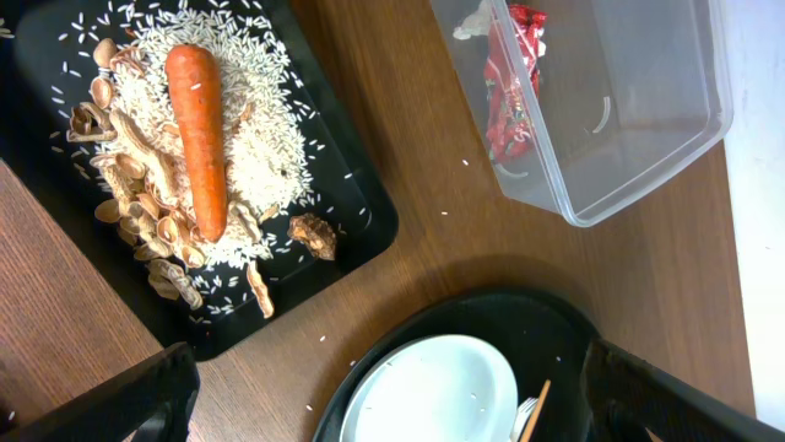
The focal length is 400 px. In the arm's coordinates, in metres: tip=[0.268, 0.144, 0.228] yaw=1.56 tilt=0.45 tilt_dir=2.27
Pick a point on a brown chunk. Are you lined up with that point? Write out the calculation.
Brown chunk: pixel (312, 232)
Spot straight below the gripper: (289, 217)
Error right in the image ≈ 0.016 m
Error up in the image ≈ -0.011 m
Image right, in the arm's axes = (cos(yaw), sin(yaw)) = (cos(1.56), sin(1.56)) = (0.011, 1.000)
Image up, in the arm's axes = (-sin(yaw), cos(yaw)) = (-1.000, 0.011)
Move = error right * image right + error up * image up = 0.016 * (0.011, 1.000) + (-0.011) * (-1.000, 0.011) = (0.011, 0.016) m
New position = tip + move = (0.268, 0.144) + (0.011, 0.016) = (0.279, 0.160) m
Distance to move = sqrt(0.011^2 + 0.016^2) = 0.019 m
Lined up (within 0.02 m)? 0.019 < 0.02, so yes
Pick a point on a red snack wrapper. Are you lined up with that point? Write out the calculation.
Red snack wrapper: pixel (508, 134)
Spot straight below the gripper: (289, 217)
Error right in the image ≈ 0.166 m
Error up in the image ≈ 0.066 m
Image right, in the arm's axes = (cos(yaw), sin(yaw)) = (cos(1.56), sin(1.56)) = (0.011, 1.000)
Image up, in the arm's axes = (-sin(yaw), cos(yaw)) = (-1.000, 0.011)
Move = error right * image right + error up * image up = 0.166 * (0.011, 1.000) + 0.066 * (-1.000, 0.011) = (-0.064, 0.167) m
New position = tip + move = (0.268, 0.144) + (-0.064, 0.167) = (0.204, 0.311) m
Distance to move = sqrt((-0.064)^2 + 0.167^2) = 0.179 m
Lined up (within 0.02 m)? 0.179 >= 0.02, so no
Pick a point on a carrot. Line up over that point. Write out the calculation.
Carrot: pixel (191, 65)
Spot straight below the gripper: (289, 217)
Error right in the image ≈ -0.059 m
Error up in the image ≈ 0.103 m
Image right, in the arm's axes = (cos(yaw), sin(yaw)) = (cos(1.56), sin(1.56)) = (0.011, 1.000)
Image up, in the arm's axes = (-sin(yaw), cos(yaw)) = (-1.000, 0.011)
Move = error right * image right + error up * image up = -0.059 * (0.011, 1.000) + 0.103 * (-1.000, 0.011) = (-0.104, -0.058) m
New position = tip + move = (0.268, 0.144) + (-0.104, -0.058) = (0.164, 0.086) m
Distance to move = sqrt((-0.104)^2 + (-0.058)^2) = 0.119 m
Lined up to begin with (within 0.02 m)? 0.119 >= 0.02, so no
